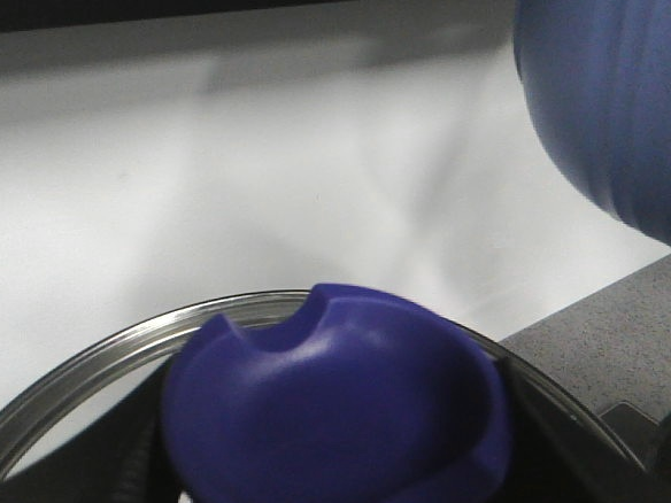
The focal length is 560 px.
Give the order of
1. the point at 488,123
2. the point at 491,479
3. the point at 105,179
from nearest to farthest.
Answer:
the point at 491,479 → the point at 105,179 → the point at 488,123

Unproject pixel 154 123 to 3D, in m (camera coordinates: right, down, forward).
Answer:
(-0.081, -0.058, 0.255)

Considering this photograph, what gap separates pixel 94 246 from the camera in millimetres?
265

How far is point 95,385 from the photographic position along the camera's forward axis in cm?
17.0

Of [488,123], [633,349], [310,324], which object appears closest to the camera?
[310,324]

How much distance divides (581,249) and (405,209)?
230 mm

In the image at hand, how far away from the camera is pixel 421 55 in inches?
12.61

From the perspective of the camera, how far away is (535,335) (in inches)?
19.91

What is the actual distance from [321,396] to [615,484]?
0.160 feet

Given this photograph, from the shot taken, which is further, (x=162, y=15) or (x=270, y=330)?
(x=162, y=15)

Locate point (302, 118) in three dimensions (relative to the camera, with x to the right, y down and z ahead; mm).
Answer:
(-17, -70, 295)

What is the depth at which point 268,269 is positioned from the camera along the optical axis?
32.7 centimetres

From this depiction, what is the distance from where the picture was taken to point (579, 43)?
0.162m

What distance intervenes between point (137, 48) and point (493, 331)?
36.8 centimetres

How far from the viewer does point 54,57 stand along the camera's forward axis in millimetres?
222

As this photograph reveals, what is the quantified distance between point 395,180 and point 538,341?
23.6 centimetres

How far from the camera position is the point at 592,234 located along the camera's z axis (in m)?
0.511

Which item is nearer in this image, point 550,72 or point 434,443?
point 434,443

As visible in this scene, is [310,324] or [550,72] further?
[550,72]

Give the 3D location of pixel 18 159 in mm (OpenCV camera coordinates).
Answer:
(-128, -38, 231)

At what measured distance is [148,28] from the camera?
9.28 inches

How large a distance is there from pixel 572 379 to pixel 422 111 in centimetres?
26.2

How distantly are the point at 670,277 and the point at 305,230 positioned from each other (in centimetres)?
43.9
